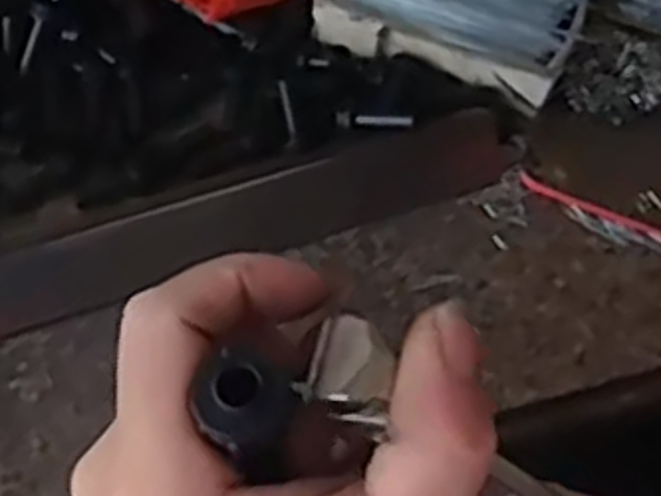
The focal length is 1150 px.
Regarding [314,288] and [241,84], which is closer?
[314,288]

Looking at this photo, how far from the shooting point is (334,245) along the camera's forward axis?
55.2 cm

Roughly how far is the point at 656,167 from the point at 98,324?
0.284m

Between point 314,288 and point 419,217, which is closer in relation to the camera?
point 314,288

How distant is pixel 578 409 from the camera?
0.542m

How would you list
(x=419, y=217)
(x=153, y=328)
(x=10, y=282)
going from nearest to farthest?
(x=153, y=328)
(x=10, y=282)
(x=419, y=217)

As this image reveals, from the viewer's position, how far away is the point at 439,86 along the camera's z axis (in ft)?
1.928

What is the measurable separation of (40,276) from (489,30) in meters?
0.254

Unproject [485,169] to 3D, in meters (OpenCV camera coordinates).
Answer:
(0.075, -0.038, 0.572)

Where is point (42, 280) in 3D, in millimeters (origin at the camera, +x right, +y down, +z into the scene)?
(-131, 15, 515)

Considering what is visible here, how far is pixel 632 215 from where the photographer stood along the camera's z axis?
57.0cm

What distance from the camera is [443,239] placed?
21.84 inches

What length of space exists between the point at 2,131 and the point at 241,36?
12.9 cm

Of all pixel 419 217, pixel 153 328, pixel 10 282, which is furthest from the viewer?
pixel 419 217

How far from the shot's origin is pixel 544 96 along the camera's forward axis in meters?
0.580

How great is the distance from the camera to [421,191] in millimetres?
567

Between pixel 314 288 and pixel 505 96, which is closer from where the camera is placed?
pixel 314 288

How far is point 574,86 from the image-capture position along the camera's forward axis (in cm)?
59.4

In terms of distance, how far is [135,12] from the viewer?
0.578 meters

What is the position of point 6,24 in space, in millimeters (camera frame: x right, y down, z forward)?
(-162, -112, 563)

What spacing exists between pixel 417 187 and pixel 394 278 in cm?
5.1

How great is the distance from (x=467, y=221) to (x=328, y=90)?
0.302 feet

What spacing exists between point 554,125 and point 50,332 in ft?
0.887
